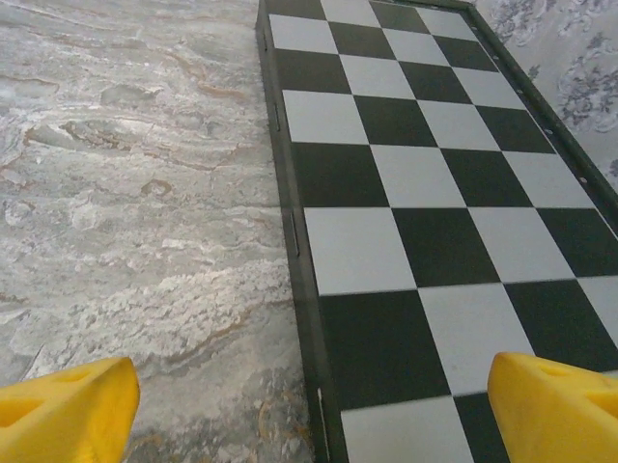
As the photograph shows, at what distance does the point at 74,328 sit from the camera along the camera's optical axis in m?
0.15

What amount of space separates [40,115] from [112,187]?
0.224ft

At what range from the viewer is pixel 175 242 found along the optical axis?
7.21 inches

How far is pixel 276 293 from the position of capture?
0.18 m

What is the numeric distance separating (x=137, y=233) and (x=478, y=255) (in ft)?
0.52

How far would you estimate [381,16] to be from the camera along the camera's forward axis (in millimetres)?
274

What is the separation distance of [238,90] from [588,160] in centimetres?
22.2

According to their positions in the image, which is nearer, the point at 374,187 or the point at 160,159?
the point at 374,187

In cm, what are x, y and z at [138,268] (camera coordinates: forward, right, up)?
(17.2, -7.9, -1.7)

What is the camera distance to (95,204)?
0.19 m

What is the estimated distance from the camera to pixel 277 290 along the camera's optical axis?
0.18 meters

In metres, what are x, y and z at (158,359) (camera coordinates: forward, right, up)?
(0.152, -0.061, -0.052)

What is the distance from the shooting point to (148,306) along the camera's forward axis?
163 mm

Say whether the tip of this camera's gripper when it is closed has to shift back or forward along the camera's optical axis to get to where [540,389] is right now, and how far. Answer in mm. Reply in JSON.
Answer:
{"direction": "back", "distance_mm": 19}

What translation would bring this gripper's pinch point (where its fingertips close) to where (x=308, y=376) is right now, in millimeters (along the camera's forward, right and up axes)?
(57, -2, -23)

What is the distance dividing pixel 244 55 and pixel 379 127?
14.2cm

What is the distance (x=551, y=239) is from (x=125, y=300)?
0.20 metres

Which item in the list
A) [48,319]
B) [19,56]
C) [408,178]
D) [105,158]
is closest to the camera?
[48,319]

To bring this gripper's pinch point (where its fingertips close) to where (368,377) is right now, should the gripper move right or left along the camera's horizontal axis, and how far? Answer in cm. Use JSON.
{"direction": "right", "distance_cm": 1.8}

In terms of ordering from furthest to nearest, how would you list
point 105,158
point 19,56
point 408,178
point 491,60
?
point 491,60
point 19,56
point 105,158
point 408,178

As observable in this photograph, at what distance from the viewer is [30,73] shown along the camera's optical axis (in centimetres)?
22.7

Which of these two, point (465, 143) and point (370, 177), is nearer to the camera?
point (370, 177)

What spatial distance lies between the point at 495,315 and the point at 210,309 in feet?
0.39

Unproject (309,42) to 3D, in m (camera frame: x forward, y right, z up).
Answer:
(0.234, -0.001, 0.118)

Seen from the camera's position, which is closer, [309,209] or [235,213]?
[309,209]

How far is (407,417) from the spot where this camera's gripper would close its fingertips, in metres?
0.05

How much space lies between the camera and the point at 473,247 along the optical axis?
16.5cm
